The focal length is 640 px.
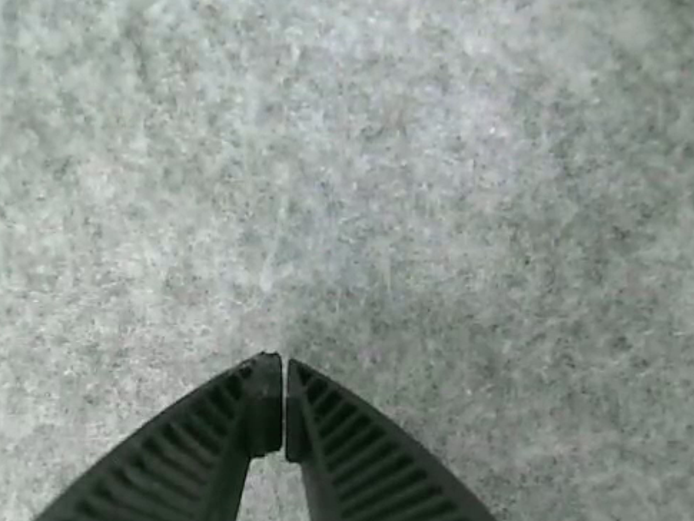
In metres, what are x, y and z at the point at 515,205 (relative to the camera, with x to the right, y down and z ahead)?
(0.036, -0.012, 0.139)

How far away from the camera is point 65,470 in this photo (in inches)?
5.43

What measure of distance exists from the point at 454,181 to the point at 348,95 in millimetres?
30

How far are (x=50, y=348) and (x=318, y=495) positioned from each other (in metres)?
0.078

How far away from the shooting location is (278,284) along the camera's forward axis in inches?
5.48

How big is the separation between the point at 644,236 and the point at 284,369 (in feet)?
0.263

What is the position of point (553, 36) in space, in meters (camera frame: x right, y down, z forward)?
(0.044, -0.048, 0.142)

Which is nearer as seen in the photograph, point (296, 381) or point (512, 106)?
point (296, 381)

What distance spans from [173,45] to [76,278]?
57 millimetres

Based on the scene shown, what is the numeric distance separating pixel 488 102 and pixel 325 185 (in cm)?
3.9

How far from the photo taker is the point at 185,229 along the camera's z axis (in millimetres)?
141

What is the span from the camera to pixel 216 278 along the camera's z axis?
14.0 centimetres

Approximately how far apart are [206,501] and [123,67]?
0.101 m

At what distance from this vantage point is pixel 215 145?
14.3 centimetres

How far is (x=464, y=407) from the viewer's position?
0.442 feet

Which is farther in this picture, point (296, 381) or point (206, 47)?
point (206, 47)

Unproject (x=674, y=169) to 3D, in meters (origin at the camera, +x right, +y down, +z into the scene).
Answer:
(0.068, -0.019, 0.138)

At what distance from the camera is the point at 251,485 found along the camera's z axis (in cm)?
13.5

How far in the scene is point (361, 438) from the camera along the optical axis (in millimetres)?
104

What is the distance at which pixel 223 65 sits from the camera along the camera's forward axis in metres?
0.145
